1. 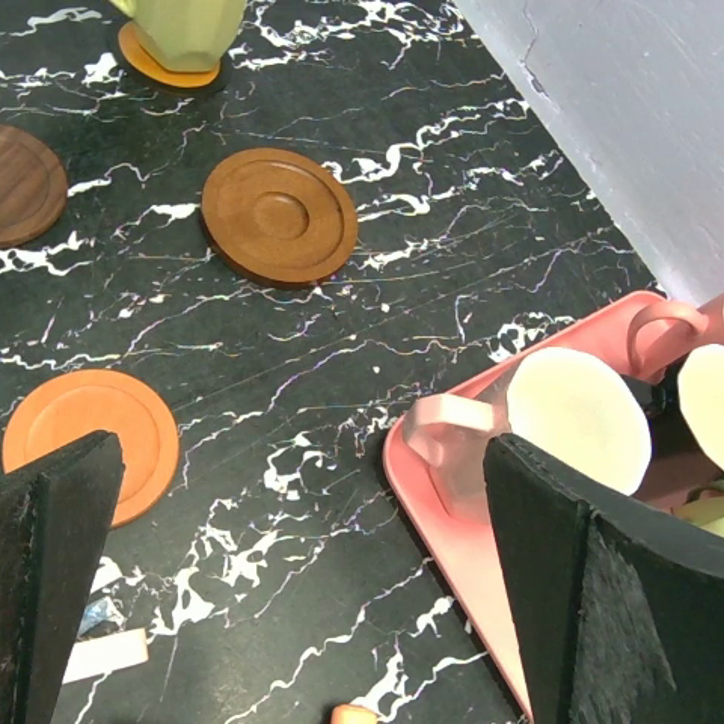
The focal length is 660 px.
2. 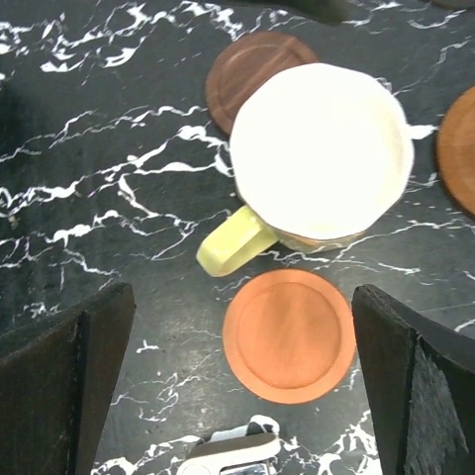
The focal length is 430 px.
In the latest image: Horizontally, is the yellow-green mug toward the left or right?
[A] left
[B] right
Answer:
B
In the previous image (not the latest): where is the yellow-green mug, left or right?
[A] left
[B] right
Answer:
A
